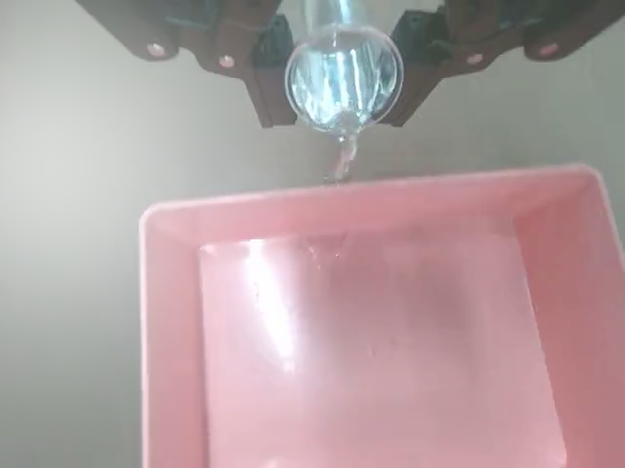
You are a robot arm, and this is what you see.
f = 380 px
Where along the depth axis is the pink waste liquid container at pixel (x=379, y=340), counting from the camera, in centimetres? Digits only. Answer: 33.2
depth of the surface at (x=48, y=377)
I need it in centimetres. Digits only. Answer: 32.6
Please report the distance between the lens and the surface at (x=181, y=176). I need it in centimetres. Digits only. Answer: 36.8
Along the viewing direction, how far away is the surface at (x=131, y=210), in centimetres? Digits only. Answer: 36.0
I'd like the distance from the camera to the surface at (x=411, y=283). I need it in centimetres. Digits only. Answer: 34.3
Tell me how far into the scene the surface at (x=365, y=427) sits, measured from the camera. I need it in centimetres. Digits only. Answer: 31.7
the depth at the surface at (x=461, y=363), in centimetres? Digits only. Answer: 32.8
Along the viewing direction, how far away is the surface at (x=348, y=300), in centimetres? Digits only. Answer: 34.0
